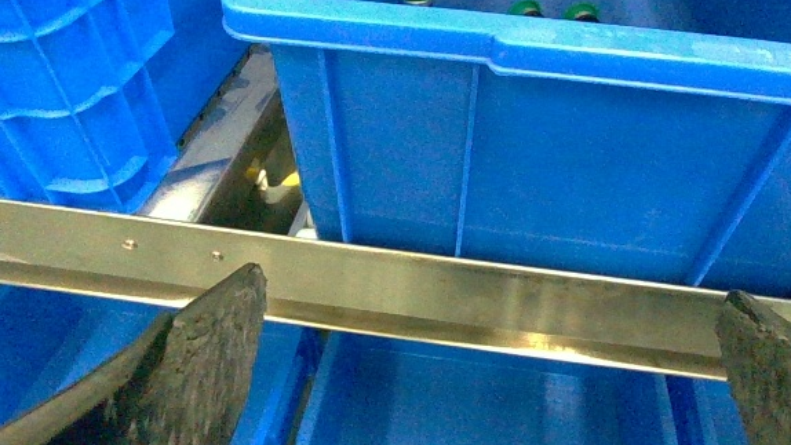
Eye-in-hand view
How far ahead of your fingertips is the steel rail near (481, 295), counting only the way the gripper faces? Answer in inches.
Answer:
5.8in in the pointing direction.
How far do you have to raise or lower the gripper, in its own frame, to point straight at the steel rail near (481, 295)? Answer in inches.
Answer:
Go 5.5in down.
